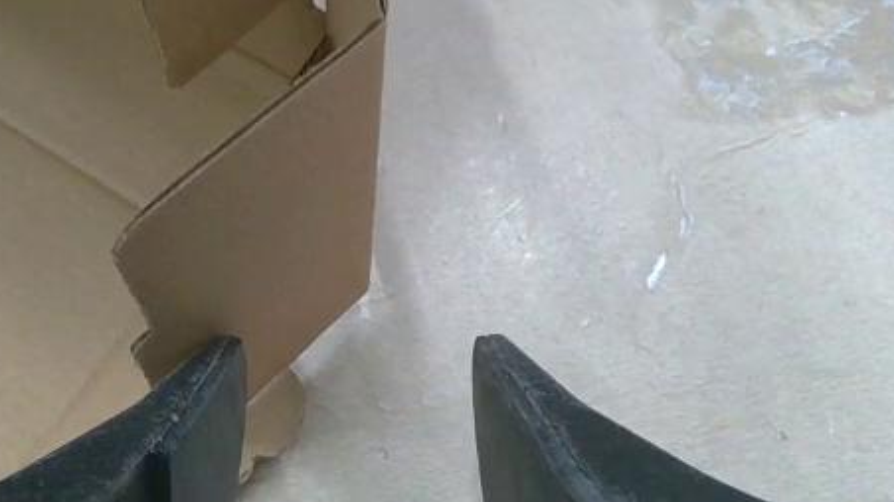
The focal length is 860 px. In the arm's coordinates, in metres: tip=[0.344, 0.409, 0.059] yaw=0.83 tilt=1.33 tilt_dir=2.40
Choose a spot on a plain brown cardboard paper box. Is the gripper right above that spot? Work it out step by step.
Plain brown cardboard paper box: pixel (2, 66)
Spot straight below the gripper: (361, 419)
Offset right in the image: about -0.096 m
Offset up in the image: about 0.096 m
Image right, in the arm's axes = (cos(yaw), sin(yaw)) = (cos(0.83), sin(0.83)) = (0.675, 0.738)
Image up, in the arm's axes = (-sin(yaw), cos(yaw)) = (-0.738, 0.675)
Move = offset right * image right + offset up * image up = -0.096 * (0.675, 0.738) + 0.096 * (-0.738, 0.675) = (-0.136, -0.006) m
New position = tip + move = (0.344, 0.409) + (-0.136, -0.006) = (0.208, 0.403) m
Distance to move = sqrt((-0.136)^2 + (-0.006)^2) = 0.136 m
Lined up (within 0.02 m)? 0.136 >= 0.02, so no
